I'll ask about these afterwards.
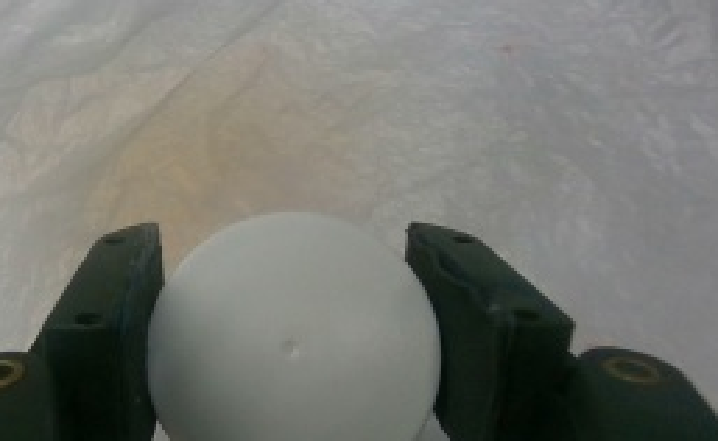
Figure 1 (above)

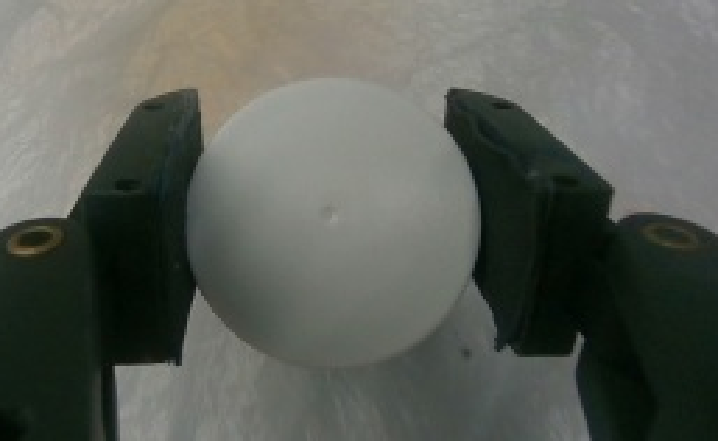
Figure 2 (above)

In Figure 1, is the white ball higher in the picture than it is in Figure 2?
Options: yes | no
no
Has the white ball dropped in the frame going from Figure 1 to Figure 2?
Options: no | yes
no
